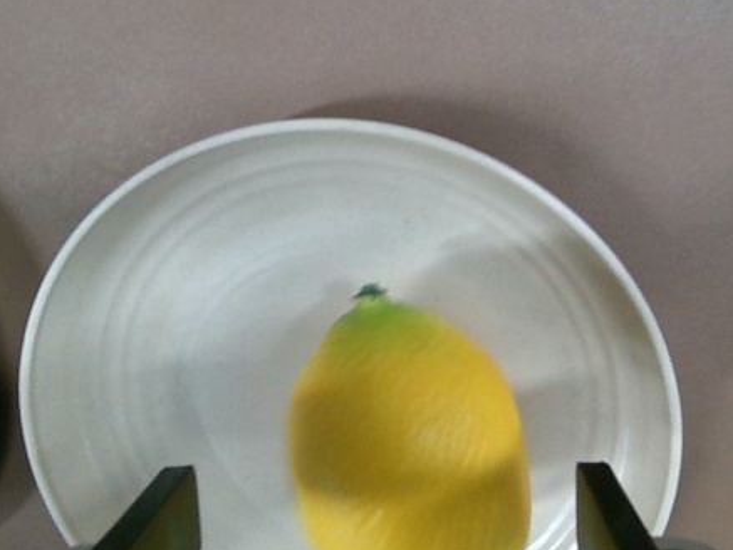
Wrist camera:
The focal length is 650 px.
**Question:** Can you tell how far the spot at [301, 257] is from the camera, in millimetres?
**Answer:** 203

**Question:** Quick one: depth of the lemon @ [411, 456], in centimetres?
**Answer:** 15.4

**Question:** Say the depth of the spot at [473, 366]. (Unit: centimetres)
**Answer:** 16.4

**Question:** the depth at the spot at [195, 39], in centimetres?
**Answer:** 19.1

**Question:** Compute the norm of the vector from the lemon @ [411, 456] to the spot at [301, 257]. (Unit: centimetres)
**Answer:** 7.5

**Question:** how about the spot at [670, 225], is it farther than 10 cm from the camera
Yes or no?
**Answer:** Yes

